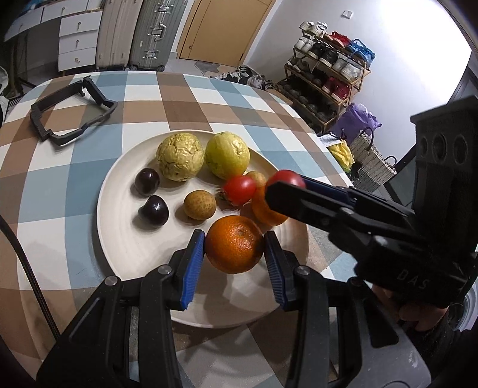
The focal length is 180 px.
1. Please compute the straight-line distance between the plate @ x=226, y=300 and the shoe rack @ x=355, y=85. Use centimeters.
Just about 195.9 cm.
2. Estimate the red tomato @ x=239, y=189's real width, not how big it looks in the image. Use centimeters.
About 3.7 cm across.
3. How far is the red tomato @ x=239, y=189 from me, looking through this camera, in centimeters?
Looks like 20.5 cm.
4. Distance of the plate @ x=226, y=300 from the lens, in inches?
It's 5.8 in away.
